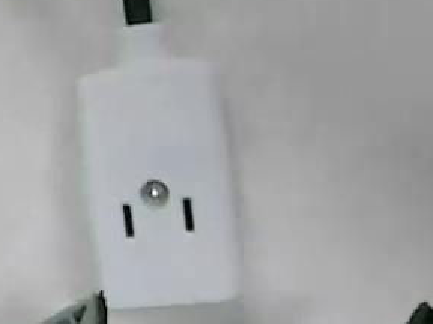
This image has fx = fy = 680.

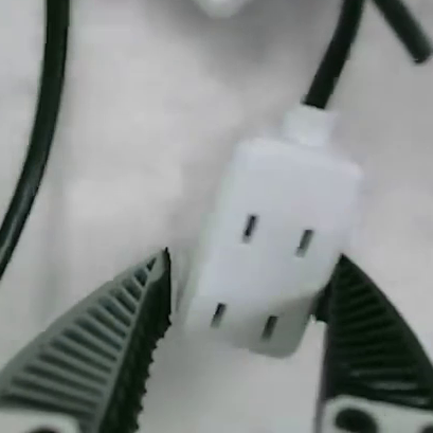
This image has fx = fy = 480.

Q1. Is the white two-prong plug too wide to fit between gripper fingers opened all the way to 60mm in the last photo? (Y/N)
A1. N.

